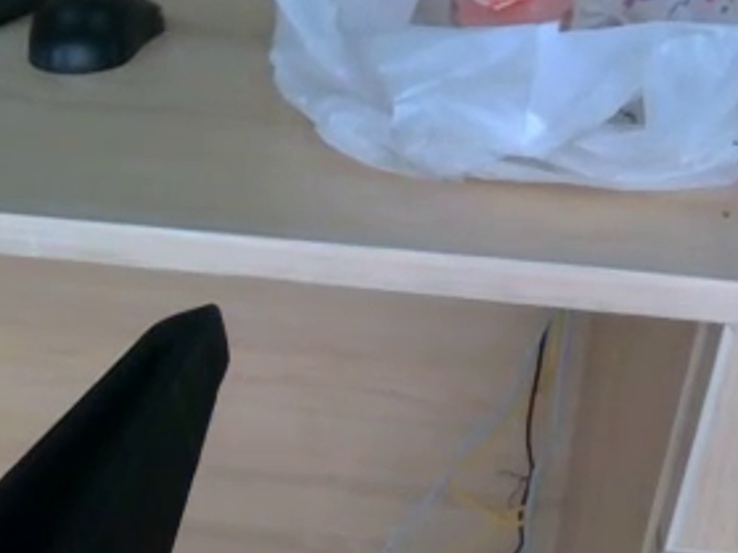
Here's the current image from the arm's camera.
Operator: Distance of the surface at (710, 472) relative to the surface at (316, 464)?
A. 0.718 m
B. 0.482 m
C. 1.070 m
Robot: A. 0.718 m
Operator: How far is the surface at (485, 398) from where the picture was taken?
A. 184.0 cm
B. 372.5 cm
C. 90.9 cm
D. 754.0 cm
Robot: C. 90.9 cm
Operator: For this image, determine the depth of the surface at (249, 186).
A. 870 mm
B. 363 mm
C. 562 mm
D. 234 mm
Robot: B. 363 mm
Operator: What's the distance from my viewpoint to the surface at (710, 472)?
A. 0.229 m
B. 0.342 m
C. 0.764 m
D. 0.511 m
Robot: B. 0.342 m
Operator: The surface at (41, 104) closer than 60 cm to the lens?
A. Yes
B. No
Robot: A. Yes
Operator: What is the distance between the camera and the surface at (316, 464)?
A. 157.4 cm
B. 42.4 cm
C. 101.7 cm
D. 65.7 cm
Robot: C. 101.7 cm
